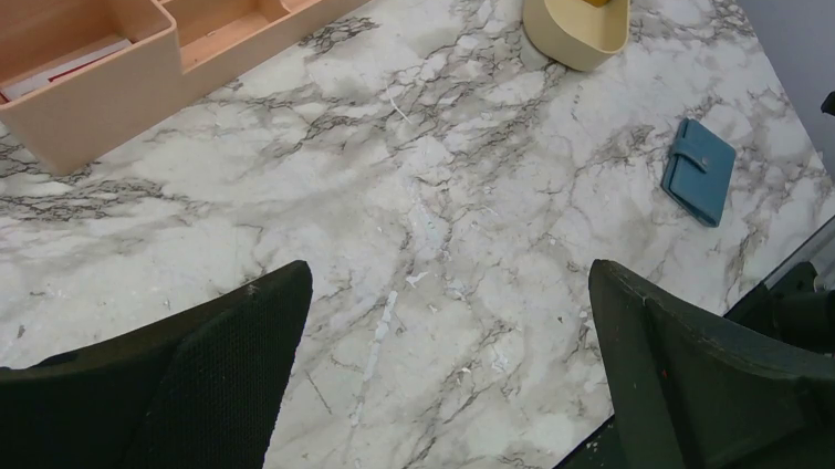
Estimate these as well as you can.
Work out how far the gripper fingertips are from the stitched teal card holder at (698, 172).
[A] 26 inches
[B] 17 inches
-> [B] 17 inches
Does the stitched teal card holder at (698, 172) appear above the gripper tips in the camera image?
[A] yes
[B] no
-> [A] yes
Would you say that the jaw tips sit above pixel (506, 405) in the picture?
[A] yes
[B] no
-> [A] yes
